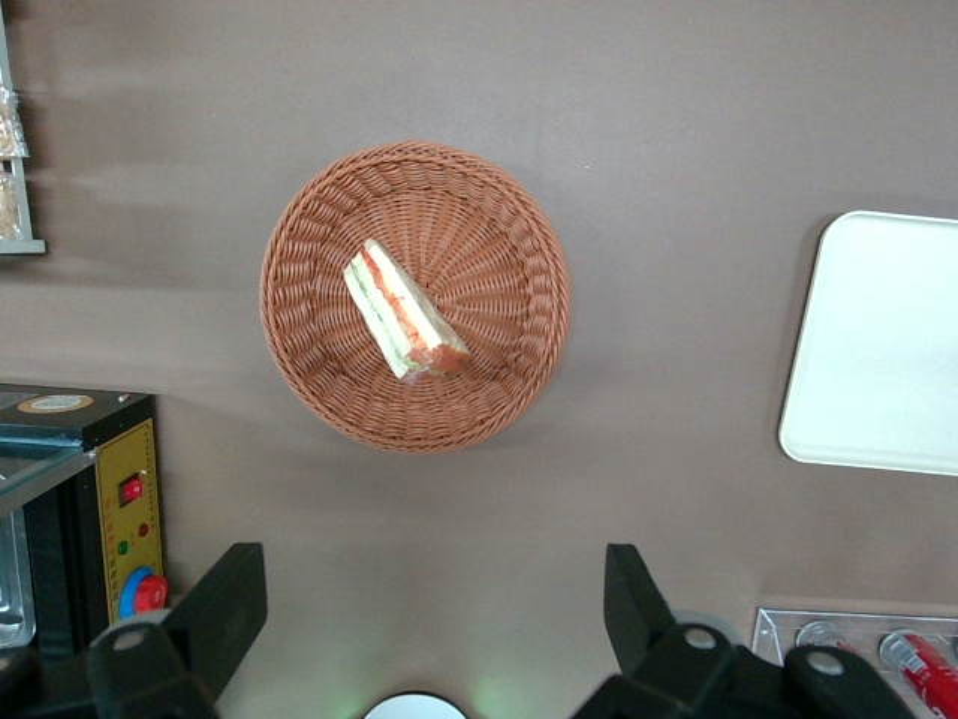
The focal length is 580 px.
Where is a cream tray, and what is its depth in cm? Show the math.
Position in the image: (883, 345)
Edge pixels: (866, 467), (890, 213)
Apparent size = √((890 - 866)² + (467 - 213)²) = 255 px
True size ≈ 26.9 cm
Depth = focal length × true size / apparent size = 580 × 26.9 / 255 = 61.2 cm
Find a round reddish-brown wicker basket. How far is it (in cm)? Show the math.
Position in the image: (494, 255)
Edge pixels: (259, 297), (569, 297)
Apparent size = 569 - 259 = 310 px
True size ≈ 29.3 cm
Depth = focal length × true size / apparent size = 580 × 29.3 / 310 = 54.8 cm
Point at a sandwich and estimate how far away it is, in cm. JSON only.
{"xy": [401, 313], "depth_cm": 50.3}
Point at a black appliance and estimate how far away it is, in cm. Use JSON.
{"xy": [105, 496], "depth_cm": 54.3}
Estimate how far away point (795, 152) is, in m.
0.564
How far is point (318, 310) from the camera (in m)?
0.592
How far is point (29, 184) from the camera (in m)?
0.579
